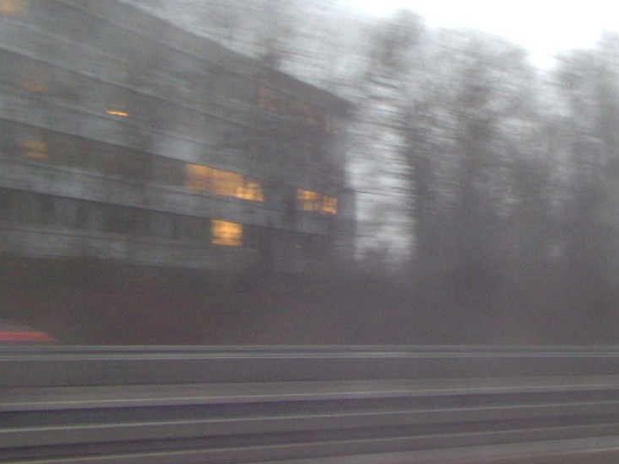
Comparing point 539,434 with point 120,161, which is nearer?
point 539,434

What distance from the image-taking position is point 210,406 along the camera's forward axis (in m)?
6.55

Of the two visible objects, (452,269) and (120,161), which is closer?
(120,161)

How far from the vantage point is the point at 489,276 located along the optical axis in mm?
34570

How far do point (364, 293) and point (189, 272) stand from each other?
21.9 ft

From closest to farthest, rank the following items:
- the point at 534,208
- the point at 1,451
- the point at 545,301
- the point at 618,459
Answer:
the point at 1,451, the point at 618,459, the point at 545,301, the point at 534,208

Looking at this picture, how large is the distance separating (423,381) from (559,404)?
4.27 feet

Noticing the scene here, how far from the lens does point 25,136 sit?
25553 mm

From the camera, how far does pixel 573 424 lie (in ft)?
23.7

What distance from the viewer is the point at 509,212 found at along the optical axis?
29451mm

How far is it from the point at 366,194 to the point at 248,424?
20.6m

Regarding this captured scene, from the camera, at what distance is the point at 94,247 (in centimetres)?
2571

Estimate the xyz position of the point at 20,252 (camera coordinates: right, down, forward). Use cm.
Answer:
(-826, 59, 2470)

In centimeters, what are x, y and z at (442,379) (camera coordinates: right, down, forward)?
(112, 119, 688)

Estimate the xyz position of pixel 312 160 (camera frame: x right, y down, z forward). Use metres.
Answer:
(0.13, -2.33, 28.82)

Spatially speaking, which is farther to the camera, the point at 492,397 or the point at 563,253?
the point at 563,253

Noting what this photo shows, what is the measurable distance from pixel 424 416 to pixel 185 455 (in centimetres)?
199

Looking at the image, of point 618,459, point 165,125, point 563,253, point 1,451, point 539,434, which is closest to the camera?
point 1,451

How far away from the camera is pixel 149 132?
2590 cm

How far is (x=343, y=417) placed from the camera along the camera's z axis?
621cm

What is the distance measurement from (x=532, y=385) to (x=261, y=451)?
2967 millimetres

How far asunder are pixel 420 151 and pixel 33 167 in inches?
550

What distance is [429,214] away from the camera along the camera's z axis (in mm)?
30326
